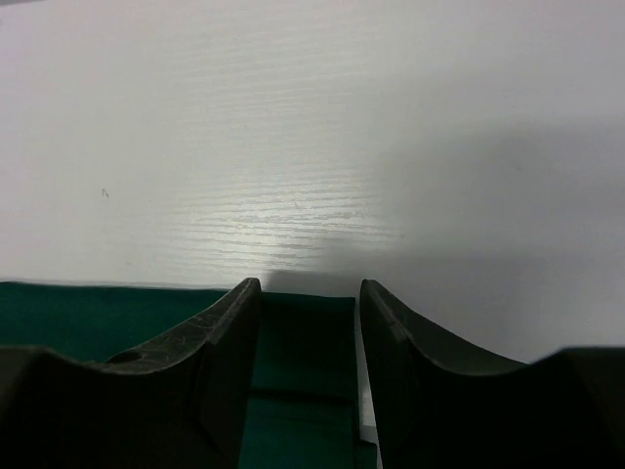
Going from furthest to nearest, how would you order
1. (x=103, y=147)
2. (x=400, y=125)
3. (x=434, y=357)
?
(x=103, y=147), (x=400, y=125), (x=434, y=357)

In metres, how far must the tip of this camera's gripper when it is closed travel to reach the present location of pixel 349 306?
0.020

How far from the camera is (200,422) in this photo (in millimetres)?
75

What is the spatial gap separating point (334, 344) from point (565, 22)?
0.143 m

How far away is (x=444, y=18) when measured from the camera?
0.460ft

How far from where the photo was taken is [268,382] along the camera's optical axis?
15.8 centimetres

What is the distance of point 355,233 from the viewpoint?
5.86 inches

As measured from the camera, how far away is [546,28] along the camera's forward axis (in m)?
0.134

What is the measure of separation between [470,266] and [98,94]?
0.173m

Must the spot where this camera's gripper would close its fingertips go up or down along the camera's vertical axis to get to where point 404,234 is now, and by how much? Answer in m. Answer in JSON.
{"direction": "up", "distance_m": 0.018}

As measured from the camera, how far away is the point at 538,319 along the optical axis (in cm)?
13.6

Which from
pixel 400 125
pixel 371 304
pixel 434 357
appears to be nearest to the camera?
pixel 434 357

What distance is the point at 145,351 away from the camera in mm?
79

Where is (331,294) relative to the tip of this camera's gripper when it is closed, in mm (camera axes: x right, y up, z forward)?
(11, -5, 2)

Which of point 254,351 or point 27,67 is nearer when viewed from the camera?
point 254,351

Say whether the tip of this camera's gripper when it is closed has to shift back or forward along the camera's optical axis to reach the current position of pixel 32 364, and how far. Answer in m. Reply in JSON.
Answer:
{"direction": "back", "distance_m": 0.114}

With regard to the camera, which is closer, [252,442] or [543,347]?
[543,347]

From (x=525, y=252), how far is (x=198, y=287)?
0.128 metres

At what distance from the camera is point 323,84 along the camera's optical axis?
5.90 inches

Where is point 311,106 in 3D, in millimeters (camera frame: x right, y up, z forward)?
(0, 50, 151)

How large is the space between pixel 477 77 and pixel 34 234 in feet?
0.669

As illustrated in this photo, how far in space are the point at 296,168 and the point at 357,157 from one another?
2.5 centimetres

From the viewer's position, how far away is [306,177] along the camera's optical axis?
0.152 metres

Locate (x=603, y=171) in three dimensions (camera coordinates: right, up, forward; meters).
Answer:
(0.101, 0.021, 0.131)

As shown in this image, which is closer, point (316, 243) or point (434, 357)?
point (434, 357)

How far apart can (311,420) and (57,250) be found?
0.138m

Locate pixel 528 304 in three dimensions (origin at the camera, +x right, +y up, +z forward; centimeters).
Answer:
(7.8, -2.6, 13.7)
